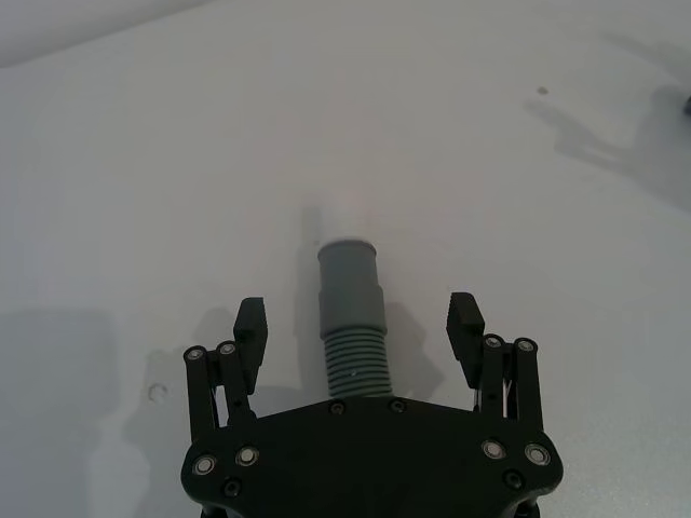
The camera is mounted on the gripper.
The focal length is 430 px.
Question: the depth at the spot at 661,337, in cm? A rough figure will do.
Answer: approximately 21 cm

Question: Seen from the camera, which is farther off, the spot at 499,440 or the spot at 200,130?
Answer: the spot at 200,130

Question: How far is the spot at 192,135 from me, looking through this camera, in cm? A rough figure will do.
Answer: approximately 23 cm

